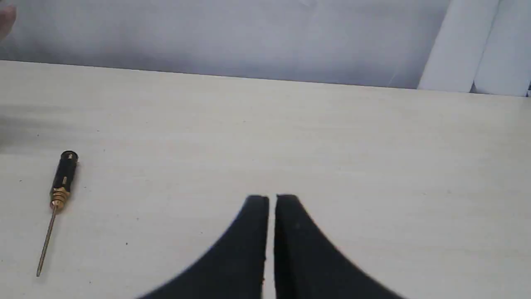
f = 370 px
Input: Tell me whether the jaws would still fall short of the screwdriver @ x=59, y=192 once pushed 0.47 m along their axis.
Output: No
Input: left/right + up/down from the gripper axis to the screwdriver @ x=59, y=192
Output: It's 209 mm left and 116 mm down in the gripper's frame.
